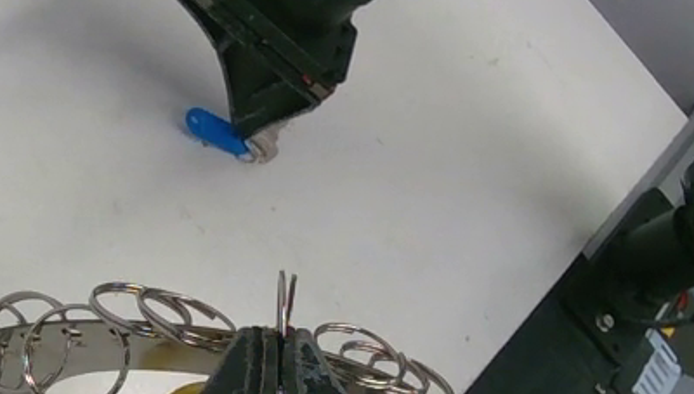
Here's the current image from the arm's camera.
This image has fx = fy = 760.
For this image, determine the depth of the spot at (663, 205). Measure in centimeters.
about 69.5 cm
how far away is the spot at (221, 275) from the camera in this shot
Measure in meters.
about 0.453 m
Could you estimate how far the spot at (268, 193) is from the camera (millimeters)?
about 499 mm
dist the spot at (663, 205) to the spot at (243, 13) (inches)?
about 18.4 in
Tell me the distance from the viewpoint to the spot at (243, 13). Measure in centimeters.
about 38.4 cm
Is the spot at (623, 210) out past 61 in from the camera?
no
